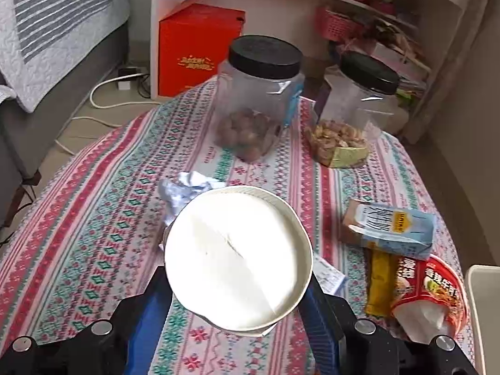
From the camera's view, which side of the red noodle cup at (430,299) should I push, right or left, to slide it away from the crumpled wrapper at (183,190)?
left
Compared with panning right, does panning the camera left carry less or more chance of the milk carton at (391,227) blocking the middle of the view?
less
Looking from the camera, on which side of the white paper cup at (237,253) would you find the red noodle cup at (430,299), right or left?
right
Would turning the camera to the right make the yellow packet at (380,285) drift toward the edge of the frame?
no
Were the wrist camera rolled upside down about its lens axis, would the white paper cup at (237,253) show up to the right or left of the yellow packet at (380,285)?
right
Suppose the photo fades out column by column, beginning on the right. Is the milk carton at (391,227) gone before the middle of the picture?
yes
